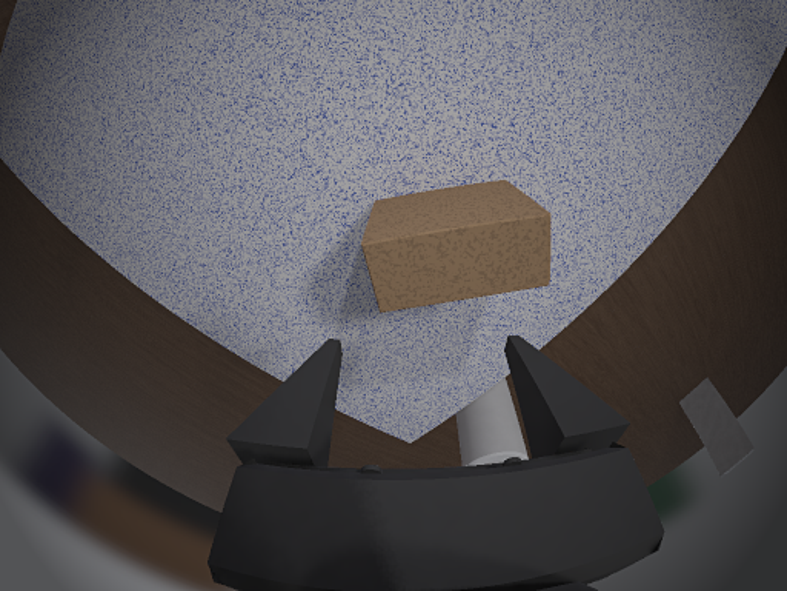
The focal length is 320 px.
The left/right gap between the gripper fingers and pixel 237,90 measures 12 cm to the left.
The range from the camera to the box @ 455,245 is 15 cm.
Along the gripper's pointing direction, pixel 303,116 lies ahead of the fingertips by 12 cm.
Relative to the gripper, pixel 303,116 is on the left.
